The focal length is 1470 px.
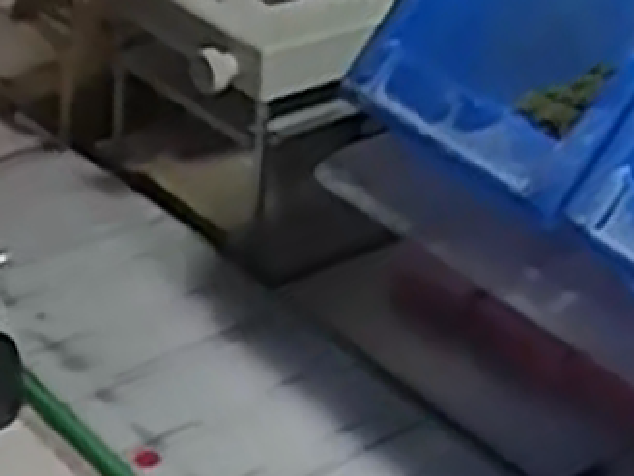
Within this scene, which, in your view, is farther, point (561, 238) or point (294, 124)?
point (294, 124)

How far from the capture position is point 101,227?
75.3 cm

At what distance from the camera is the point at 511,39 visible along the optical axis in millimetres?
612

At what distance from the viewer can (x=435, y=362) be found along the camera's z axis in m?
0.668

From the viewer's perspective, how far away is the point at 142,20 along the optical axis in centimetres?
77.8

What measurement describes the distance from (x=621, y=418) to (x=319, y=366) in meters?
0.130

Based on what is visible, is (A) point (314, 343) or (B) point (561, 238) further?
(A) point (314, 343)

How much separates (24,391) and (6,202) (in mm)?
187

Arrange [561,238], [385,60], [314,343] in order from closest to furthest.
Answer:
1. [561,238]
2. [385,60]
3. [314,343]

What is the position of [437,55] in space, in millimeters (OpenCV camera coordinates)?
(48, -73, 590)

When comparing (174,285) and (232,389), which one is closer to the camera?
(232,389)

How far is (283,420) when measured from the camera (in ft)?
1.999

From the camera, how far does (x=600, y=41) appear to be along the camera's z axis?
0.636m

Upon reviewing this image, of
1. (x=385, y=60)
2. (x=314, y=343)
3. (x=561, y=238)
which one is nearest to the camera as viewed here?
(x=561, y=238)

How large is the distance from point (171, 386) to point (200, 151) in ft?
0.748

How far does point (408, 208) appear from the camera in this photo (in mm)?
575

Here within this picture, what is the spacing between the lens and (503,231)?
53.6cm

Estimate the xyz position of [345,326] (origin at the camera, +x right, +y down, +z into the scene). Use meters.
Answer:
(0.014, 0.040, 0.691)

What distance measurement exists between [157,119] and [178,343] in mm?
203

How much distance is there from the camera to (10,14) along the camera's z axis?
1052 millimetres

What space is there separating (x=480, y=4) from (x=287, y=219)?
0.198 metres

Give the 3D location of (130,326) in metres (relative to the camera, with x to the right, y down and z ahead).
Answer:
(-0.080, 0.038, 0.670)

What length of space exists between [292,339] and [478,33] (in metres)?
0.161
